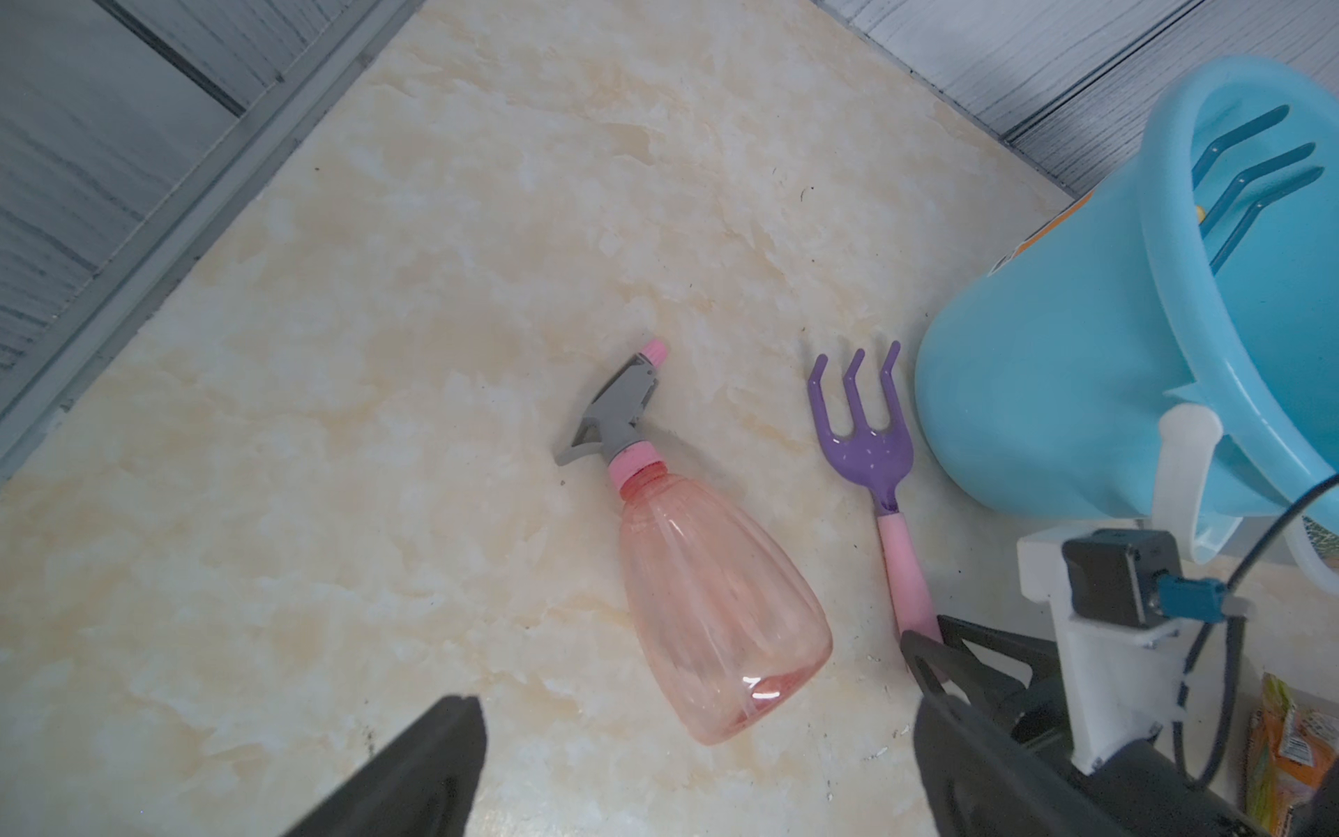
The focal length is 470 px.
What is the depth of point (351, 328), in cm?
25.4
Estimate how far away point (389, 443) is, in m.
0.248
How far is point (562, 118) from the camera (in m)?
0.316
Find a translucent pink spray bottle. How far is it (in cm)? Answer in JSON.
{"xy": [727, 612], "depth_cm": 20.4}
